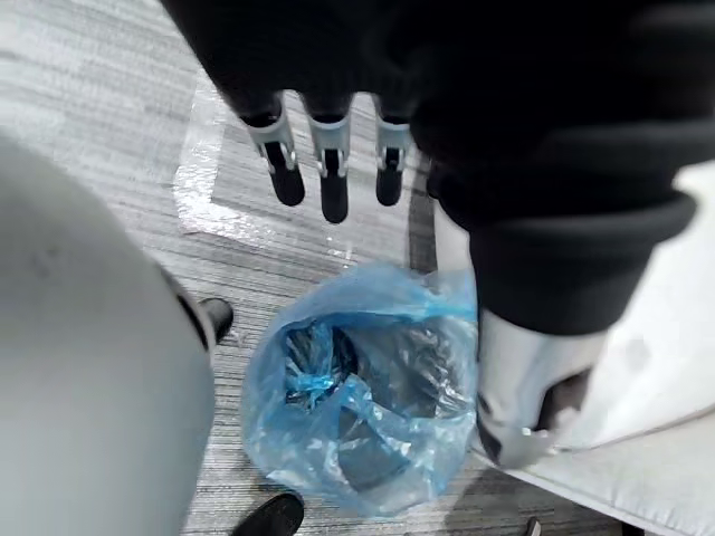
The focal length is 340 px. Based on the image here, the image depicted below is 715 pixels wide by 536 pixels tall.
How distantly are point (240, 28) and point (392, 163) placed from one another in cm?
11.1

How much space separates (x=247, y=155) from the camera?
604mm

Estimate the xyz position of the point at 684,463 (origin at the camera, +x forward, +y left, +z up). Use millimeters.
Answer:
(299, -286, -169)

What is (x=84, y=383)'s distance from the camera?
97mm

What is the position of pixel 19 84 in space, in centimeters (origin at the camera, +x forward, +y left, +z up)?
(48.1, 50.7, 28.0)

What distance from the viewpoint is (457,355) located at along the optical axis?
16.41 inches

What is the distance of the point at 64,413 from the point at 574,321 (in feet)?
0.413

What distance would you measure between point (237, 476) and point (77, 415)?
51.3 centimetres

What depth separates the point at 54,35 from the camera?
0.511 meters

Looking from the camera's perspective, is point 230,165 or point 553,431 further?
point 230,165

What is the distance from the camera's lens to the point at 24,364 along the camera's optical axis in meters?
0.088

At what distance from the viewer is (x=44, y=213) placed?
0.114 metres

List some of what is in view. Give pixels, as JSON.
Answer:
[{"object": "blue bag", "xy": [358, 413]}]

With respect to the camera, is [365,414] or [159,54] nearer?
[365,414]

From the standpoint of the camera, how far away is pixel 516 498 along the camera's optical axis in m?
0.713

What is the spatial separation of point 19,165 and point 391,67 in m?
0.160

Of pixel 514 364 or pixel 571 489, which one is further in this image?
pixel 571 489

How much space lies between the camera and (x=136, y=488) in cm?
10.5
